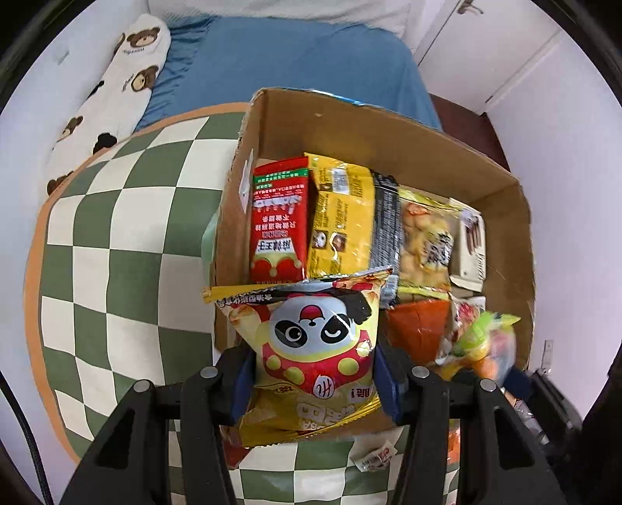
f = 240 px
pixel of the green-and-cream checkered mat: (128, 233)
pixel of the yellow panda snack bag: (311, 334)
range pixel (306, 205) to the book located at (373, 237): Not visible
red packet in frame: Yes
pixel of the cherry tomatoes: Cherry tomatoes not visible
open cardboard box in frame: Yes
